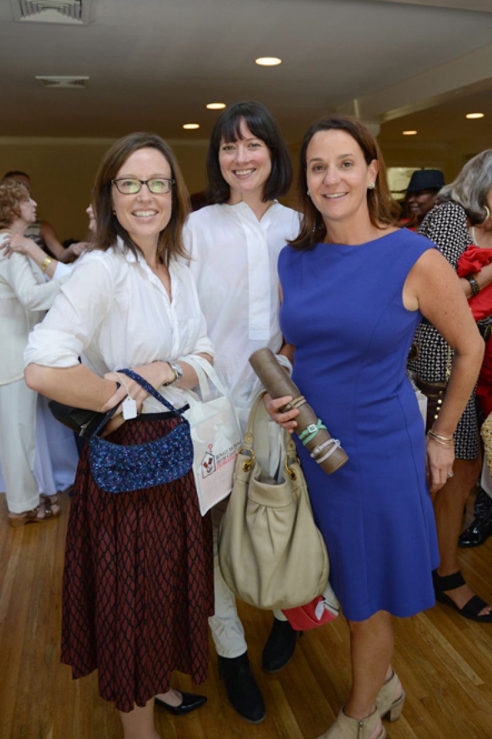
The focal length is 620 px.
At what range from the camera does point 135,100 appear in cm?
565

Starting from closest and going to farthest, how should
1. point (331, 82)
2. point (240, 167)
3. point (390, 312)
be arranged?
1. point (390, 312)
2. point (240, 167)
3. point (331, 82)

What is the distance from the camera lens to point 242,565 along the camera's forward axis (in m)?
1.59

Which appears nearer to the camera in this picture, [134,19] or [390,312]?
[390,312]

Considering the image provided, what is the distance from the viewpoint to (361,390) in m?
1.51

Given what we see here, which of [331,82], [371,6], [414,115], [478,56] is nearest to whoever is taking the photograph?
[371,6]

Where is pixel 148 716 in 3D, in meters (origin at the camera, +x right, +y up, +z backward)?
(-0.27, -0.95, -1.70)

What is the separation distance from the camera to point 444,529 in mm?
2444

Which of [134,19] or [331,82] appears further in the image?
[331,82]

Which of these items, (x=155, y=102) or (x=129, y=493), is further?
(x=155, y=102)

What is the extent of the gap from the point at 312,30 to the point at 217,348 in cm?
268

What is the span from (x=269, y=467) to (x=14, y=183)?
2.30 metres

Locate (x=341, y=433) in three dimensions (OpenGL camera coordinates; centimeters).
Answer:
(24, -16, -155)

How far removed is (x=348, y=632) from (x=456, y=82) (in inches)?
161

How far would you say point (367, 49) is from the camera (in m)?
4.18

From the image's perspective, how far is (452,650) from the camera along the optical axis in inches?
87.6

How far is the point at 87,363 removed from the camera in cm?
156

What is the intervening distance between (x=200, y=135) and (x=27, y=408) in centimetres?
605

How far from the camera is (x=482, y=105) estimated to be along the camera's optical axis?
6256 mm

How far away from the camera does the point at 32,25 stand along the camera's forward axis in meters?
3.48

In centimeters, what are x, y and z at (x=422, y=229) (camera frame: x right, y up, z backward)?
(64, 50, -225)

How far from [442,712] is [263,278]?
1.45m

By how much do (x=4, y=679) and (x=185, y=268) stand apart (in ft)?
5.15
